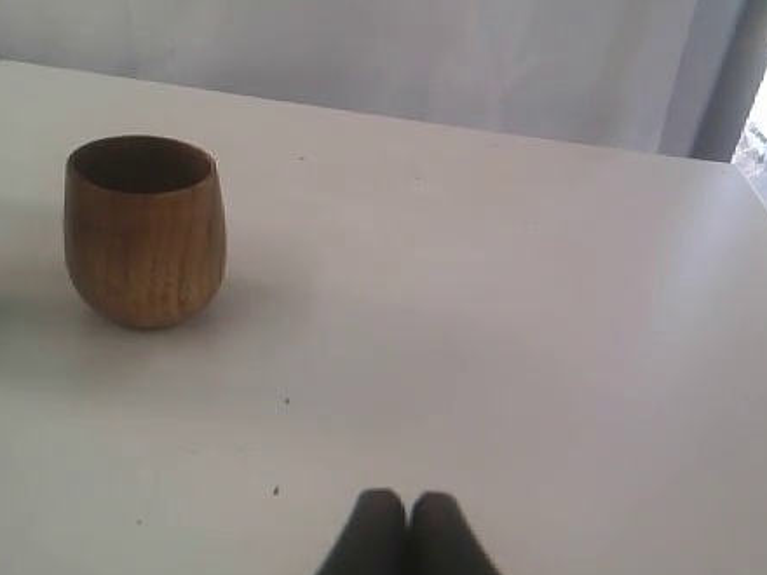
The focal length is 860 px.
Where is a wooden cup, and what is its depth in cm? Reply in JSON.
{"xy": [143, 199], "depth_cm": 40.8}
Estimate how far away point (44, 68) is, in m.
0.739
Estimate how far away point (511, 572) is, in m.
0.350
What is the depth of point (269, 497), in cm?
36.5
